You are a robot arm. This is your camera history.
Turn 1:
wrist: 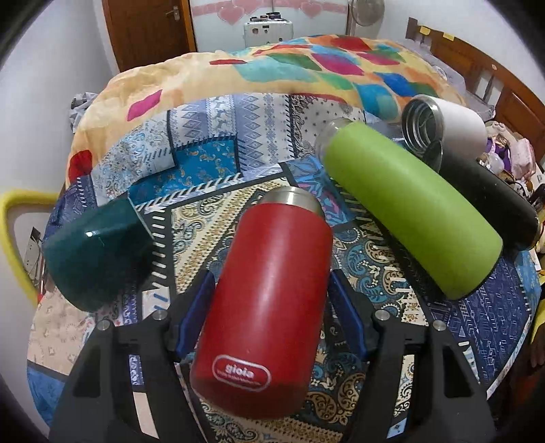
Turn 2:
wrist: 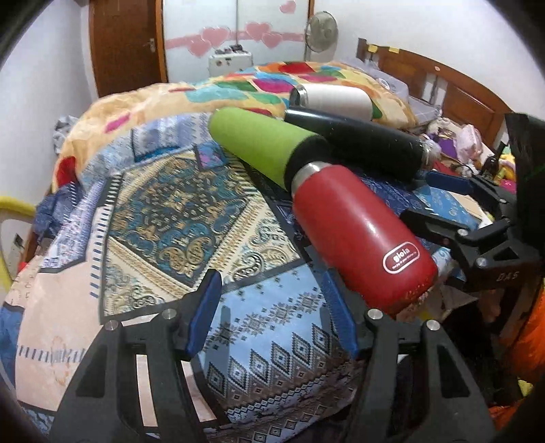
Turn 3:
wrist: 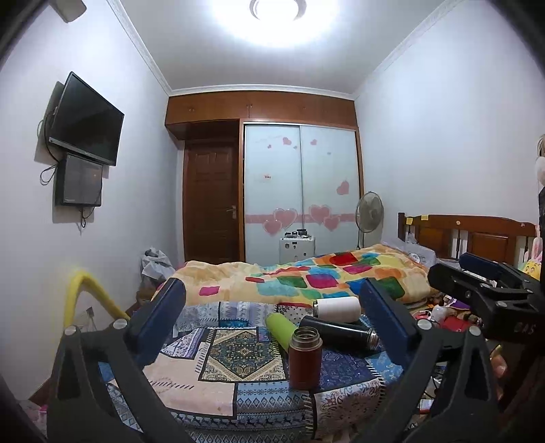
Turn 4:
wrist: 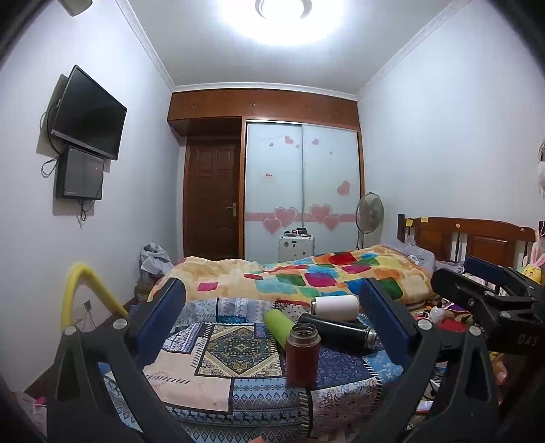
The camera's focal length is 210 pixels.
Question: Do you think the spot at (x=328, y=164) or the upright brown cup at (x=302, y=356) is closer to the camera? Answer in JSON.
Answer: {"answer": "upright brown cup at (x=302, y=356)"}

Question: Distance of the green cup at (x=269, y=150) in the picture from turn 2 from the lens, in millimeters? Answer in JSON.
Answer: {"answer_mm": 188}

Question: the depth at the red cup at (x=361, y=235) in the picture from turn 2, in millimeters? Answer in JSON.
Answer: {"answer_mm": 108}

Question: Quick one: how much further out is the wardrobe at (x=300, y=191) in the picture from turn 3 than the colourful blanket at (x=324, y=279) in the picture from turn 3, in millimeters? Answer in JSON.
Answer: {"answer_mm": 1415}

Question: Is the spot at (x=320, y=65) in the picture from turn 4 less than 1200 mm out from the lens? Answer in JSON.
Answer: {"answer": false}

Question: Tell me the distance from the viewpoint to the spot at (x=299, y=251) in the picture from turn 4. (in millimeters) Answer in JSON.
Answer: {"answer_mm": 2069}

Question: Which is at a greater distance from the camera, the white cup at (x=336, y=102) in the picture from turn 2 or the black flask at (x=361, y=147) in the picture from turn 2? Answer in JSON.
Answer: {"answer": "white cup"}

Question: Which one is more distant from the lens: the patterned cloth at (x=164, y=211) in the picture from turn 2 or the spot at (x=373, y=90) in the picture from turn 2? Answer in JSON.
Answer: {"answer": "spot at (x=373, y=90) in the picture from turn 2"}

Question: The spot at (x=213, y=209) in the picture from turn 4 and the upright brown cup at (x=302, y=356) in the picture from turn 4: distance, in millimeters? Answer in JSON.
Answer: {"answer_mm": 2845}

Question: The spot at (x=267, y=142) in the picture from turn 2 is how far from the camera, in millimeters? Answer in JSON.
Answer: {"answer_mm": 190}

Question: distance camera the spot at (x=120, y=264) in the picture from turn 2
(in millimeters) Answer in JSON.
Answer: {"answer_mm": 151}

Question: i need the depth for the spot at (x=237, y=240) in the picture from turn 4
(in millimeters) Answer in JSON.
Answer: {"answer_mm": 2986}

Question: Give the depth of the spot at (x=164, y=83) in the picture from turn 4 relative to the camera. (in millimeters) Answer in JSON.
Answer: {"answer_mm": 1925}

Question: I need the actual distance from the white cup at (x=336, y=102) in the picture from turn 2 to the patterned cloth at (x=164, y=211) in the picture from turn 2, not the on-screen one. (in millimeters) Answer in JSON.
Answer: {"answer_mm": 290}

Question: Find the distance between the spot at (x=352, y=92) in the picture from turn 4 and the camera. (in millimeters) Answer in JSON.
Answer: {"answer_mm": 2358}

